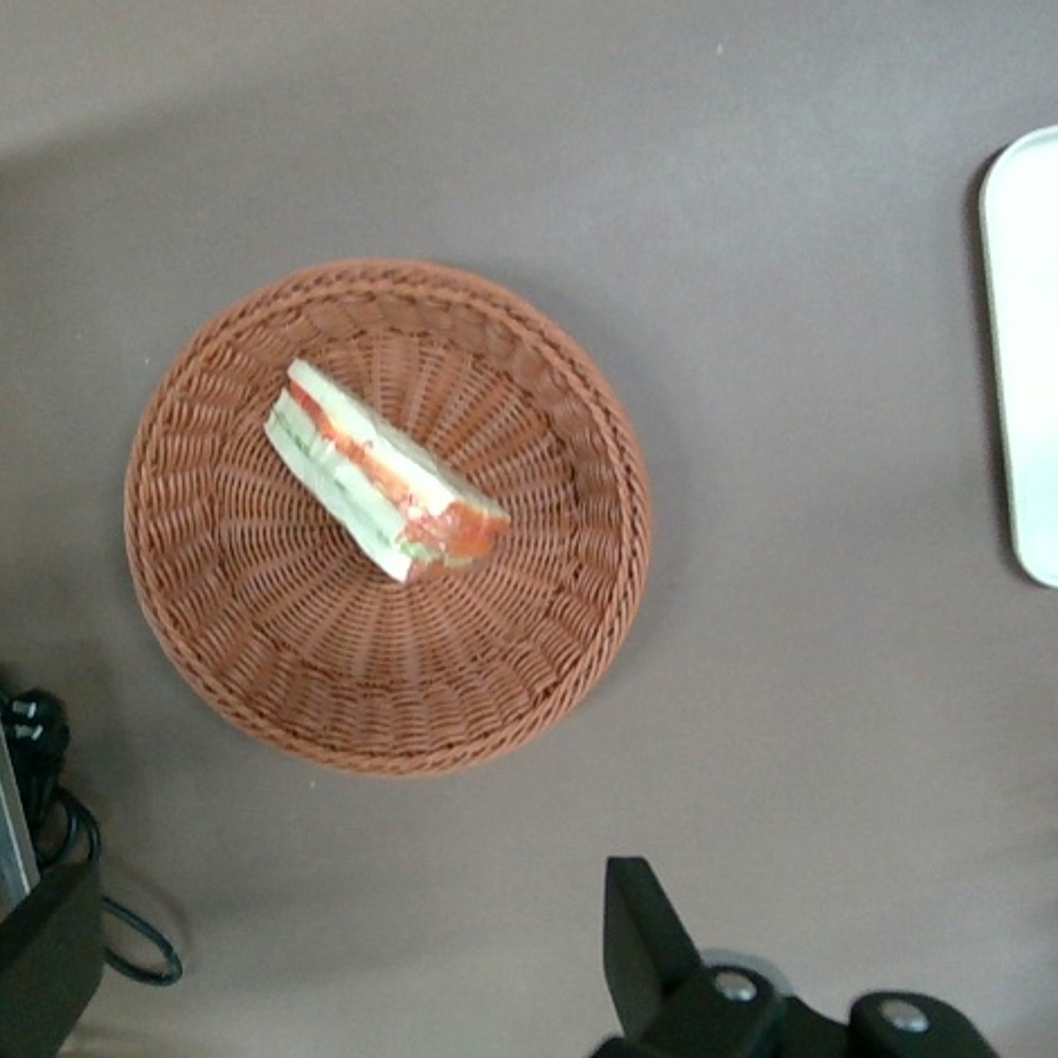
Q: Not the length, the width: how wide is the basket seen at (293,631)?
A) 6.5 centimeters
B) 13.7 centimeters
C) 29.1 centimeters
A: C
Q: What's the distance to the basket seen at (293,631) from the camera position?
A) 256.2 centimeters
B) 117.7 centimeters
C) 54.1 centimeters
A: C
